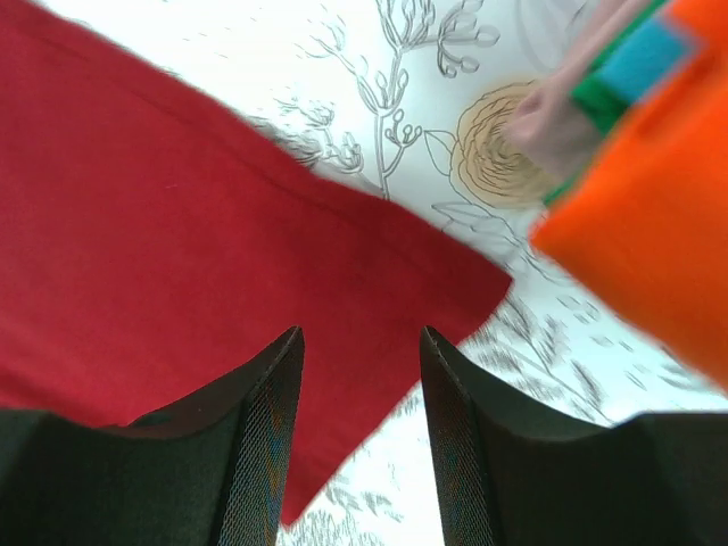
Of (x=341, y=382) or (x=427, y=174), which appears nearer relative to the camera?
(x=427, y=174)

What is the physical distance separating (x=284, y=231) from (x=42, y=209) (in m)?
0.105

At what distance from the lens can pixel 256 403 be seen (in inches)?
3.37

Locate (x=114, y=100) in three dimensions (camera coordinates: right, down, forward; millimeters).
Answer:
(-87, -62, 154)

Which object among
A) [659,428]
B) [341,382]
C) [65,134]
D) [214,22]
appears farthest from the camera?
[341,382]

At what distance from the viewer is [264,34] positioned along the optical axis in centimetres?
13.6

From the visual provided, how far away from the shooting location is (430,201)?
152 millimetres

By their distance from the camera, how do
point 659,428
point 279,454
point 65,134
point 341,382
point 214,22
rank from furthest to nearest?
point 341,382 → point 65,134 → point 214,22 → point 279,454 → point 659,428

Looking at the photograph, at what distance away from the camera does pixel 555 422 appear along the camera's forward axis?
0.072 metres

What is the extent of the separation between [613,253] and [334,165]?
0.106m

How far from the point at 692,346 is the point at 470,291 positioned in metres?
0.101

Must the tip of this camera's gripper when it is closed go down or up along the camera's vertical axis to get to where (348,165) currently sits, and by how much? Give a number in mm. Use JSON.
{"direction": "up", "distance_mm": 57}

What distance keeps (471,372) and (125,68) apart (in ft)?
0.478

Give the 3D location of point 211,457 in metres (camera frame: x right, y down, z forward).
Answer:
(-0.021, 0.025, 0.061)

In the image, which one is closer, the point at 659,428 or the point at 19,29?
the point at 659,428

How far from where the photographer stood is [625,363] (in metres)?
0.169

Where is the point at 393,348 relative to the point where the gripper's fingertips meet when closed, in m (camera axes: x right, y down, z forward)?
(0.013, 0.010, 0.036)

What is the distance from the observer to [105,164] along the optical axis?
6.57 inches

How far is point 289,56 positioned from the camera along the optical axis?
137 mm

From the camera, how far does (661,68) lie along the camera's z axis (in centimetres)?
7.8

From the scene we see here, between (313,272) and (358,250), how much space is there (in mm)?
21

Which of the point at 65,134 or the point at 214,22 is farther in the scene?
the point at 65,134

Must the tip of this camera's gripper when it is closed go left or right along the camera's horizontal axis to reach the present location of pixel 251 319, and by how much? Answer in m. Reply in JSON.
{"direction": "left", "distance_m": 0.047}

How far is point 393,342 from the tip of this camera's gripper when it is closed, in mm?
38

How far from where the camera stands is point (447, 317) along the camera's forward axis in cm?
17.4

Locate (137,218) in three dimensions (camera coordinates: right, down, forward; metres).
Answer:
(-0.090, -0.024, 0.177)

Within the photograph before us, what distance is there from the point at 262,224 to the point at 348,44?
6.9 centimetres
